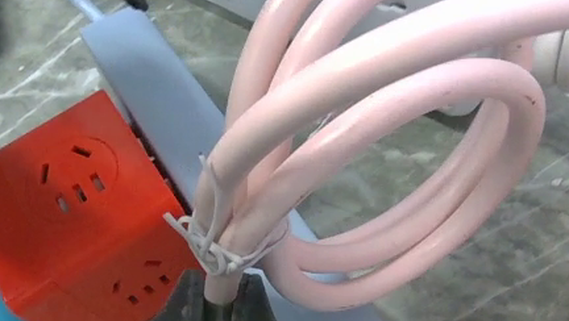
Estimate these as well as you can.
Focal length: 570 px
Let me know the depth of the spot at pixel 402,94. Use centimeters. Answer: 9.1
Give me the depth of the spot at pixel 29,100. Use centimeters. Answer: 28.3
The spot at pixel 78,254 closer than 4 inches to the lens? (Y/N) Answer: N
